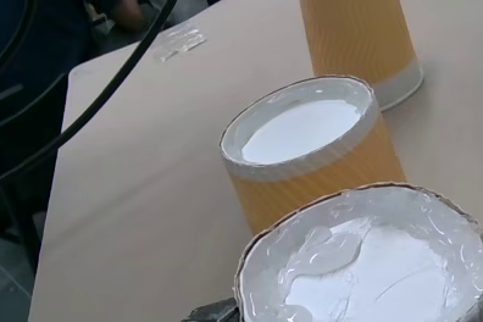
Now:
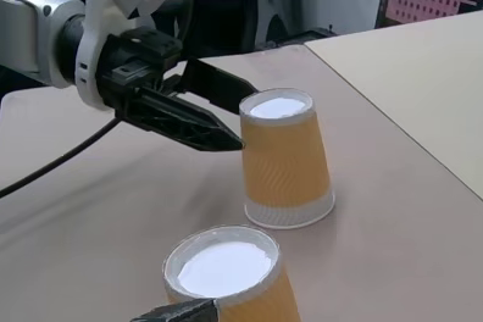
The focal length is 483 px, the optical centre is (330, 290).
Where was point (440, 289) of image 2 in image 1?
out of view
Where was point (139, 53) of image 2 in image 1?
out of view
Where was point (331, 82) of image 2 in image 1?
out of view
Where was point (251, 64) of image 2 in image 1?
out of view
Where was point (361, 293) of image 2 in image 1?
[476, 162]
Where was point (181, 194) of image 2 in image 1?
hidden
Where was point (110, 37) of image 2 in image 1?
out of view
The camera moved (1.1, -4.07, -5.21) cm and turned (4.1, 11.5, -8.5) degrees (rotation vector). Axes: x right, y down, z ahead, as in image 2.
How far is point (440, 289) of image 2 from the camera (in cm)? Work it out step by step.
Match in image 1: out of view, so can't triangulate
Depth by eye: about 30.9 cm
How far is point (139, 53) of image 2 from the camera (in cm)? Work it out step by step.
Match in image 1: out of view, so can't triangulate
Depth by eye: about 31.3 cm
